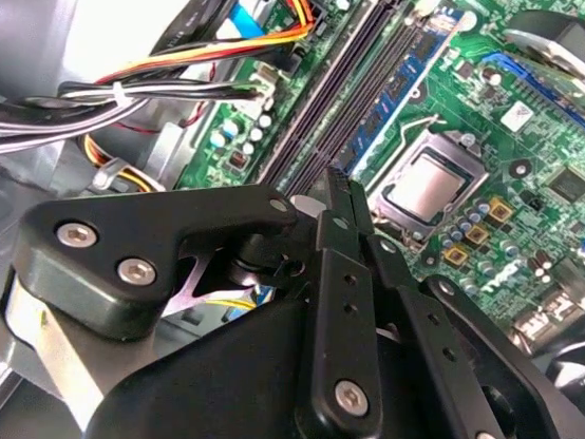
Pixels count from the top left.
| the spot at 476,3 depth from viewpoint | 18.7 cm. |
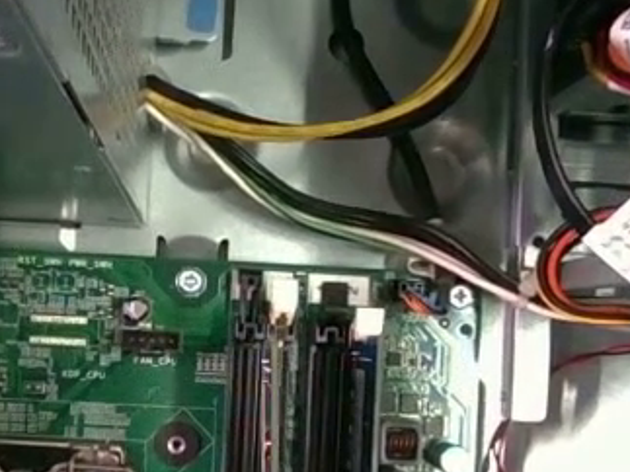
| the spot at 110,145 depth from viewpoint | 13.2 cm. |
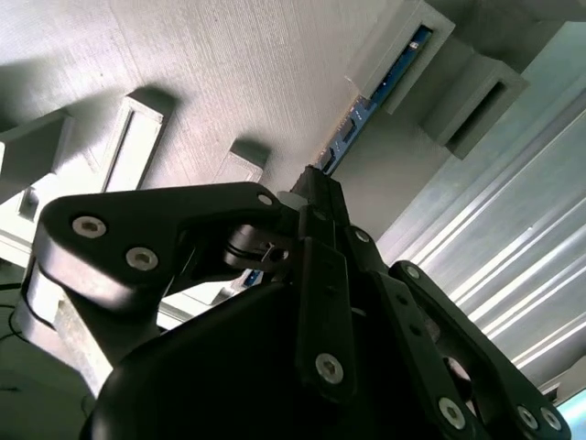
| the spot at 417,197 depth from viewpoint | 18.5 cm. |
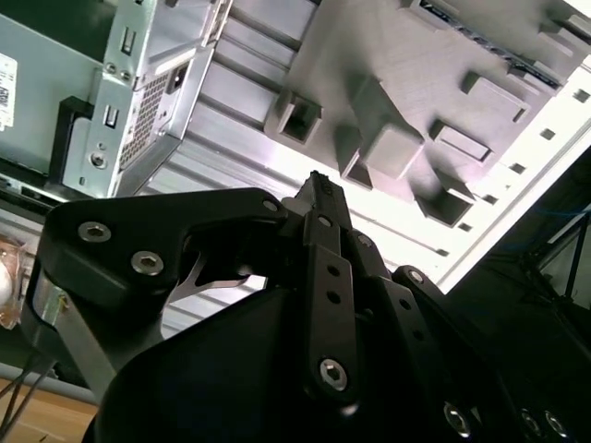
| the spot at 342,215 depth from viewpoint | 13.9 cm. |
